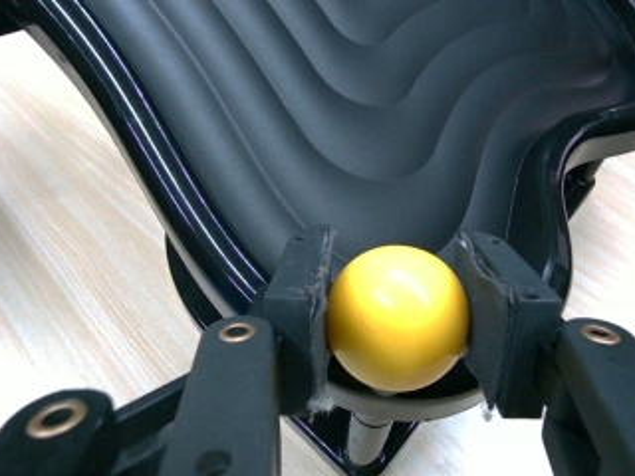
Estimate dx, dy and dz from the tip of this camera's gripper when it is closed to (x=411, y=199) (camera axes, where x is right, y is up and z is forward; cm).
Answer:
(1.7, 2.3, 4.9)

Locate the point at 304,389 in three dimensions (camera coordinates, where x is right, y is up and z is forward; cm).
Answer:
(-0.2, -2.8, 7.9)

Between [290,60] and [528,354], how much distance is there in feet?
0.419

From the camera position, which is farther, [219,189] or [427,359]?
[219,189]

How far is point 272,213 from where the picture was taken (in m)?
0.128

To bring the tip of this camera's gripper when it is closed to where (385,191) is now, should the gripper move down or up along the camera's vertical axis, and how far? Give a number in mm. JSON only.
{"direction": "up", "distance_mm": 26}

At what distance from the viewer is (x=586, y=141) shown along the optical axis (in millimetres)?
166

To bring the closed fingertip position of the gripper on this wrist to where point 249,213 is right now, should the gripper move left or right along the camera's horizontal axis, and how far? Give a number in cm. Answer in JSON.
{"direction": "left", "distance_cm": 3.8}

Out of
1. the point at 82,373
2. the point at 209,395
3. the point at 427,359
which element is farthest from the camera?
the point at 82,373

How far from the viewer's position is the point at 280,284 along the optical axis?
80 mm

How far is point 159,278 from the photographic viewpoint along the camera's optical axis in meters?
0.264

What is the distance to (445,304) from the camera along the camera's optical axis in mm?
85

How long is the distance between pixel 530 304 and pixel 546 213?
8.5 centimetres

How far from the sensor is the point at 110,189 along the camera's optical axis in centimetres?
31.1

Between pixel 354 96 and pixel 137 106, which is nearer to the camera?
pixel 137 106

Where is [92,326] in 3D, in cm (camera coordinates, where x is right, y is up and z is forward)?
(-12.2, -4.8, 24.5)

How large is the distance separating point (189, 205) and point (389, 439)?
0.480 ft

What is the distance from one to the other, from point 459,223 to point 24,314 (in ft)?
0.778

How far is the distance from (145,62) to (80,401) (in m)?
0.108

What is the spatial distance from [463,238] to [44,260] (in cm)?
26.4

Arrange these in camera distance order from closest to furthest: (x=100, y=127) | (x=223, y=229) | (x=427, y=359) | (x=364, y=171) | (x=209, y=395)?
(x=209, y=395) → (x=427, y=359) → (x=223, y=229) → (x=364, y=171) → (x=100, y=127)

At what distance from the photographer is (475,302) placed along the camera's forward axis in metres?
0.087

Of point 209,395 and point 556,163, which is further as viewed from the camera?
point 556,163

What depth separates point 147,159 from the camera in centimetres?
11.9

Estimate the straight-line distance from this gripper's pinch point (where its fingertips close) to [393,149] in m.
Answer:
0.069

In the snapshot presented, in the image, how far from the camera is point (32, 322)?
247mm

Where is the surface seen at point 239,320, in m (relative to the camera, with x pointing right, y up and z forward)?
(-0.013, -0.014, 0.075)
